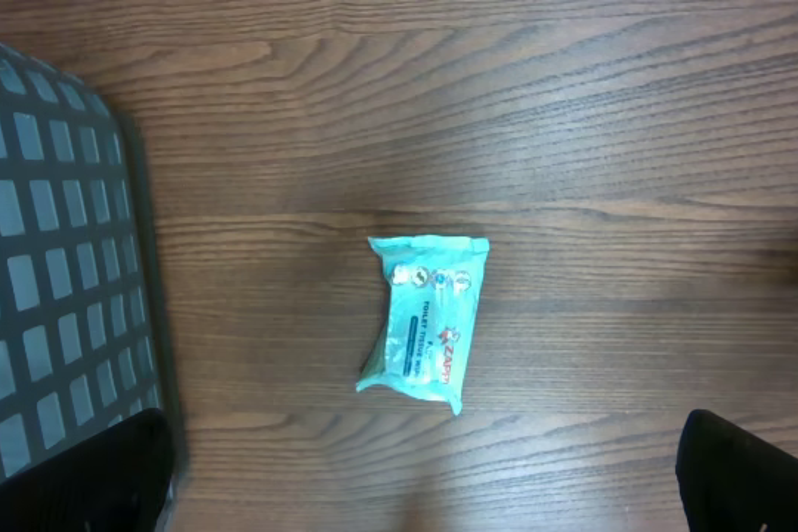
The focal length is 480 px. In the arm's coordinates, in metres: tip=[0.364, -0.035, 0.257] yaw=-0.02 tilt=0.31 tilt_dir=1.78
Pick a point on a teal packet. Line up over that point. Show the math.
Teal packet: pixel (433, 265)
Where the gripper would land: (442, 259)
Error right in the picture ~ -0.006 m
Error up in the picture ~ -0.004 m
Picture right, in the arm's axes = (cos(yaw), sin(yaw)) = (cos(-0.02), sin(-0.02)) = (1.000, -0.020)
Picture up, in the arm's axes = (-sin(yaw), cos(yaw)) = (0.020, 1.000)
Move = error right * picture right + error up * picture up = -0.006 * (1.000, -0.020) + (-0.004) * (0.020, 1.000) = (-0.006, -0.004) m
Goal = tip + move = (0.364, -0.035) + (-0.006, -0.004) = (0.358, -0.039) m
Length of the move = sqrt((-0.006)**2 + (-0.004)**2) = 0.007 m
Lined up before the move (within 0.02 m)? 0.007 < 0.02, so yes
